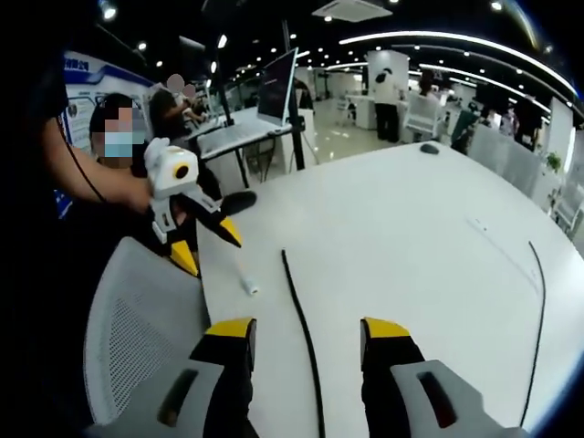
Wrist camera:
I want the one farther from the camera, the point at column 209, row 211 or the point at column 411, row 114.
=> The point at column 411, row 114
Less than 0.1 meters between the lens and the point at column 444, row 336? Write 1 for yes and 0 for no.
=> 0
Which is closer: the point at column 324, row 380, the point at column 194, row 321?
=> The point at column 324, row 380
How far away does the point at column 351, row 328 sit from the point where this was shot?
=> 0.230 meters
